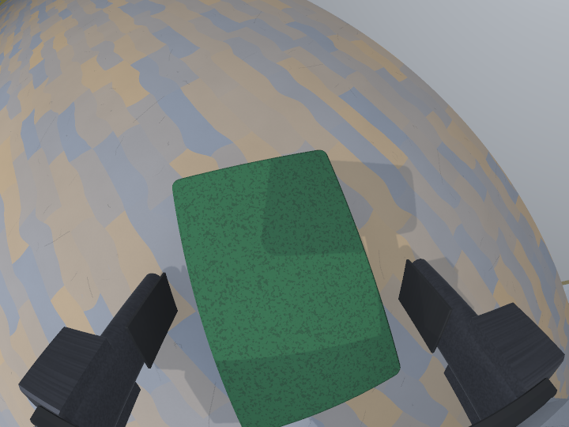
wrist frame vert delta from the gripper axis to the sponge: Up by 13 mm
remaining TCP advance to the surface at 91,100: 66 mm
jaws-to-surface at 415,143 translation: Right by 92 mm, up by 57 mm and forward by 79 mm
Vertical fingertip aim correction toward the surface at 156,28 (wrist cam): Up
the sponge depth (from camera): 74 mm
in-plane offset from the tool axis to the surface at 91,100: Left by 135 mm and up by 95 mm
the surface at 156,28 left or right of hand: Left
